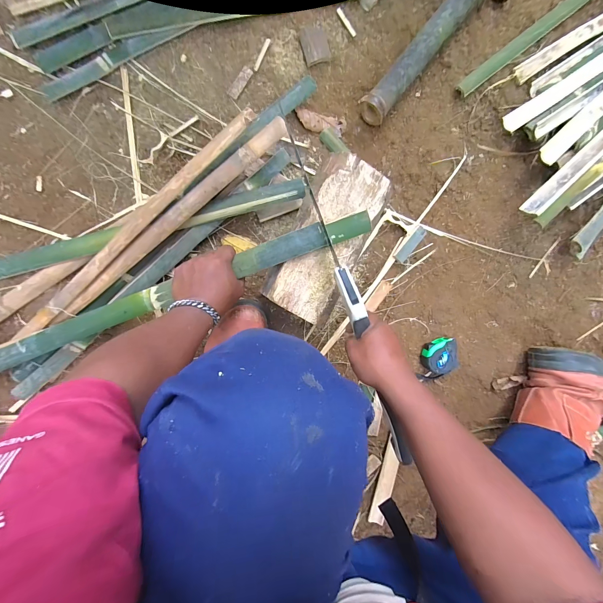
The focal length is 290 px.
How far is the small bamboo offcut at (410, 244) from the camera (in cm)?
58.7
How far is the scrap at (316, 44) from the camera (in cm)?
55.8
